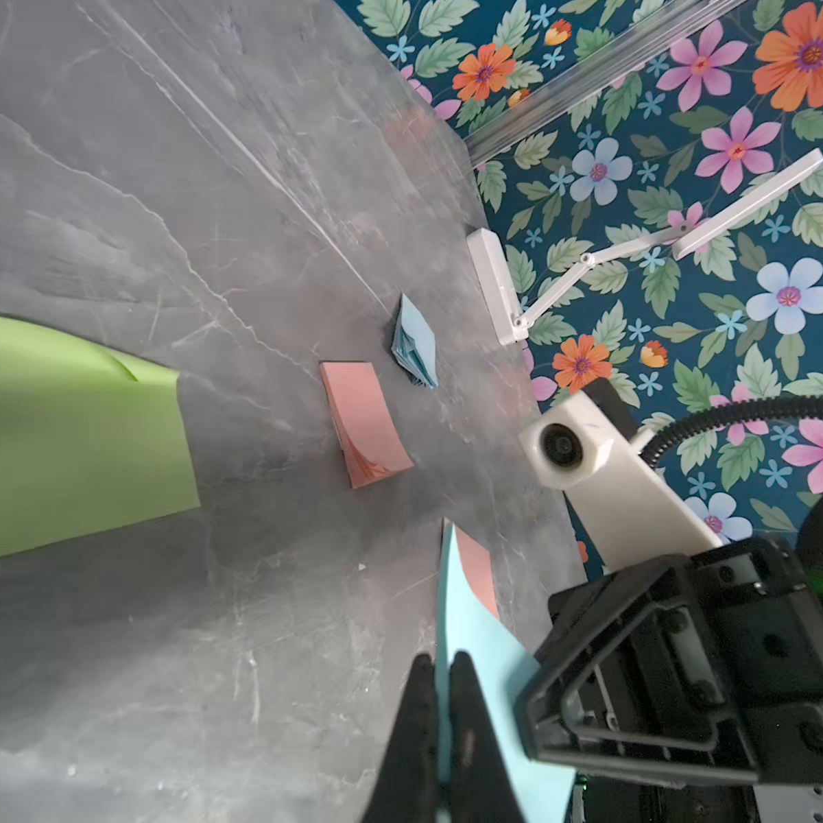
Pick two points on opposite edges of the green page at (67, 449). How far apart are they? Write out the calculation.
Actual size ≈ 7.1 cm
Endpoints: (44, 327), (84, 533)
Size in the image = sqrt((84 - 44)^2 + (533 - 327)^2) = 210 px
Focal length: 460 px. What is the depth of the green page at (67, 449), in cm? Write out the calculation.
Depth = focal length * actual size / size in the image = 460 * 7.1 / 210 = 15.6 cm
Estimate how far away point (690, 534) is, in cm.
15.4
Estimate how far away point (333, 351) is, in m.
0.306
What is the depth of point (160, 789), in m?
0.160
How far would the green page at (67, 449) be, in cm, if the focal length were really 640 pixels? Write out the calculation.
Depth = focal length * actual size / size in the image = 640 * 7.1 / 210 = 21.6 cm
